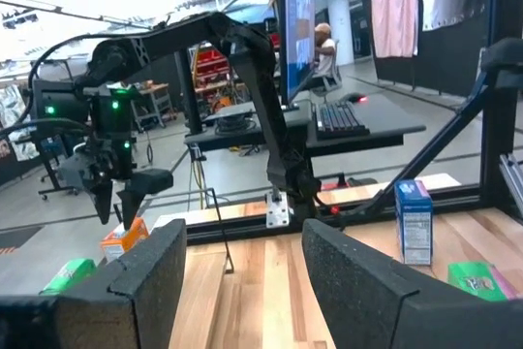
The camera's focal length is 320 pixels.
[request] how far r the fingers from the green box at (79, 268)
[reply] roughly 39.4 cm
[request] Camera distance of the orange box at (120, 240)?
[reply] roughly 49.0 cm
[request] In image space from the wrist cam, does the gripper go up or down toward the orange box at (120, 240)?
[reply] down
[request] How much lateral travel brings the tool tip in line with the orange box at (120, 240)?
[reply] 16.2 cm to the left
